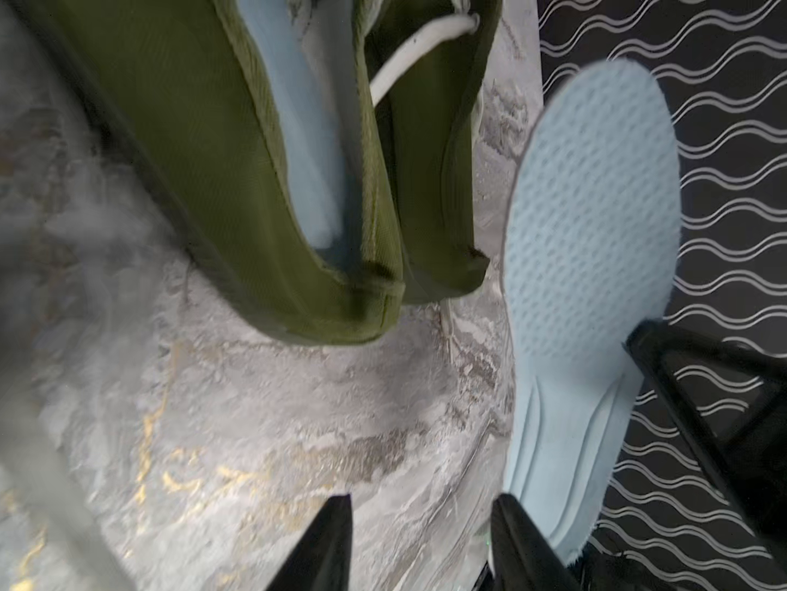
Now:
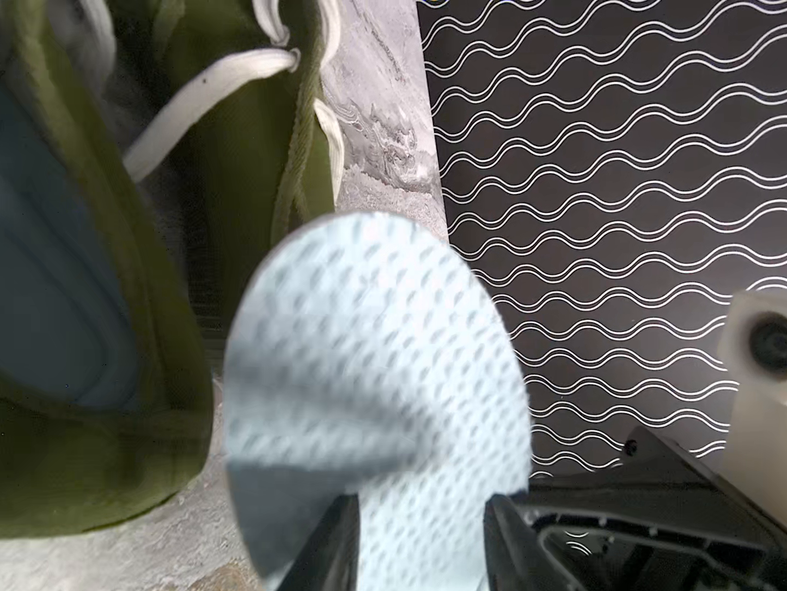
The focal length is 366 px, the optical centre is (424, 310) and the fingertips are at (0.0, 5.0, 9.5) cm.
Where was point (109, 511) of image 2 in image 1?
[347, 332]
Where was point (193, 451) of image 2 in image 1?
[396, 305]
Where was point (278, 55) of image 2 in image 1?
[464, 20]
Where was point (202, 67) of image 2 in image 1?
[413, 31]
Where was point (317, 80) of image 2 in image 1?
[492, 38]
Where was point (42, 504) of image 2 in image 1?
[310, 314]
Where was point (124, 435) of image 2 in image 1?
[354, 289]
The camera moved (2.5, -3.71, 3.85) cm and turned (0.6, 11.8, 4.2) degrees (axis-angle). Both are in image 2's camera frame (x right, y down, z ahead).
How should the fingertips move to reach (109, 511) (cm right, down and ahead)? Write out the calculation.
In image 1: (347, 332)
Lens distortion: small
Without the rotation = (347, 332) rotated by (-0.6, -11.8, -4.2) degrees = (266, 346)
Parallax in y = 346 − 511 = -165 px
Pixels from centre = 346 − 310 = 36 px
Depth = (focal length × move down − pixels from centre × move ahead) ÷ parallax = (366 × (-3.71) − 36 × 3.85) ÷ (-165) = (-1357.86 − 138.6) ÷ (-165) = -1496.46 ÷ (-165) = 9.1 cm
Right of the camera ≈ -7.8 cm
Down from the camera ≈ 4.7 cm
From the fingertips = (right, down, depth) − fingertips = (-7.8, 4.7, 9.1) − (0.0, 5.0, 9.5) = (-7.8, -0.3, -0.4) cm
Between the fingers? no
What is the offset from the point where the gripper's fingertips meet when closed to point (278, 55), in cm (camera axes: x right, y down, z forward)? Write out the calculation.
In image 1: (464, 20)
Lens distortion: small
Without the rotation = (464, 20) rotated by (-0.6, -11.8, -4.2) degrees = (367, 25)
Parallax in x = 367 − 278 = 89 px
Pixels from centre = 367 − 424 = -57 px
Depth = (focal length × move right − pixels from centre × move ahead) ÷ parallax = (366 × 2.5 − (-57) × 3.85) ÷ 89 = (915 − (-219.45)) ÷ 89 = 1134.45 ÷ 89 = 12.7 cm
Right of the camera ≈ -5.0 cm
Down from the camera ≈ -8.2 cm
From the fingertips = (right, down, depth) − fingertips = (-5.0, -8.2, 12.7) − (0.0, 5.0, 9.5) = (-5.0, -13.2, 3.2) cm
Between the fingers? no
